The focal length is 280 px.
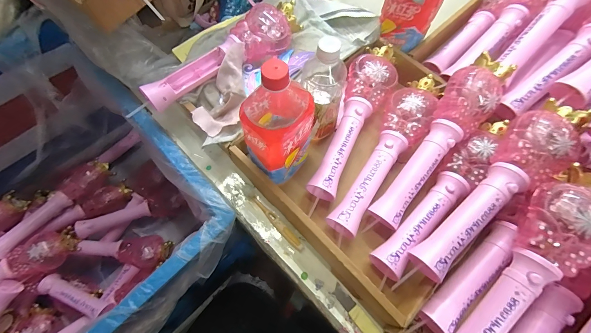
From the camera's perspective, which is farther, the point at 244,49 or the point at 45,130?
the point at 45,130

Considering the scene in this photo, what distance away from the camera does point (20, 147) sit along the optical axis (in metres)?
0.678

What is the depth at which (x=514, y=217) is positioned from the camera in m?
0.402

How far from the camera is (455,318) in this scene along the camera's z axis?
1.170 feet

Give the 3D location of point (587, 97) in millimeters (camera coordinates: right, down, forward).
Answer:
(407, -96, 389)

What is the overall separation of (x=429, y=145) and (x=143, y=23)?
21.71 inches

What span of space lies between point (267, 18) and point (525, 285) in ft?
1.788

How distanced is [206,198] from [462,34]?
583mm

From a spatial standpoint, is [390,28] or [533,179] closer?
[533,179]

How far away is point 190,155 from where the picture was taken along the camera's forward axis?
0.487 metres

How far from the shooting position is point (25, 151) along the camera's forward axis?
0.693m

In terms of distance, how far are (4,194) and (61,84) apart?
33.5cm

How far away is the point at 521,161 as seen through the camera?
1.210ft

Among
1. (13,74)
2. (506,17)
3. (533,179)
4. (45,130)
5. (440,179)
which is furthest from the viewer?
(45,130)

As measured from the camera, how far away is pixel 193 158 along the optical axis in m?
0.484

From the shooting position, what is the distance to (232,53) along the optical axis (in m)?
0.467

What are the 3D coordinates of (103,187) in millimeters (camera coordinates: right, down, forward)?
(-553, 60, 786)

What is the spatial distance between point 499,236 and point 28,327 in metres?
1.012

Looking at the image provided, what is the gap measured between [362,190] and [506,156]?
0.651 feet

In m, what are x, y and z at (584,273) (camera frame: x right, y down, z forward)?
(0.357, 0.132, 0.347)

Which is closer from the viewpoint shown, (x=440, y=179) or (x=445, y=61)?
(x=440, y=179)

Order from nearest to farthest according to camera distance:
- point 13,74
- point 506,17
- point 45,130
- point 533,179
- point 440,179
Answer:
1. point 533,179
2. point 440,179
3. point 506,17
4. point 13,74
5. point 45,130

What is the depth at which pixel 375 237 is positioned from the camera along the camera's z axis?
435 mm
